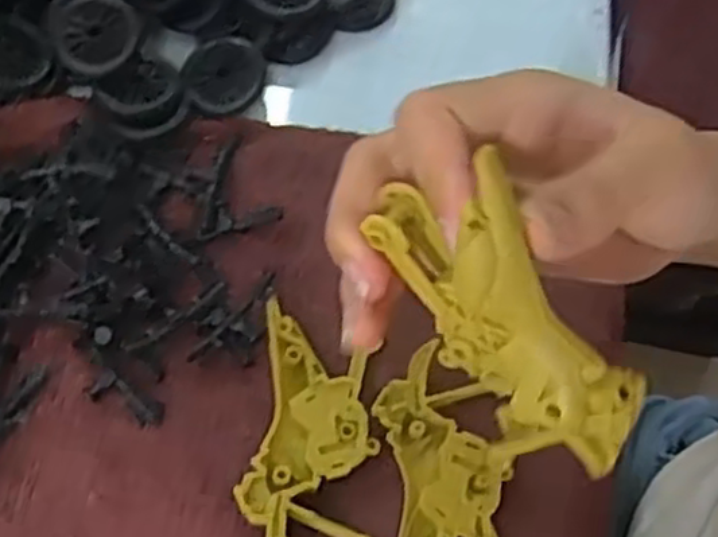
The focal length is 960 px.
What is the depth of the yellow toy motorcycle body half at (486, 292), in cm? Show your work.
Edge pixels: (405, 183), (597, 479)
Actual span ~ 9.5 cm
Span in the image = sqrt((597 - 405)**2 + (479 - 183)**2) = 353 px
Distance = focal length * actual span / span in the image = 960 * 9.5 / 353 = 25.8 cm
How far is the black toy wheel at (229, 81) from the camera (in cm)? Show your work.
Edge pixels: (180, 75), (266, 75)
Actual span ~ 3.9 cm
Span in the image = 266 - 180 = 86 px
Distance = focal length * actual span / span in the image = 960 * 3.9 / 86 = 43.5 cm
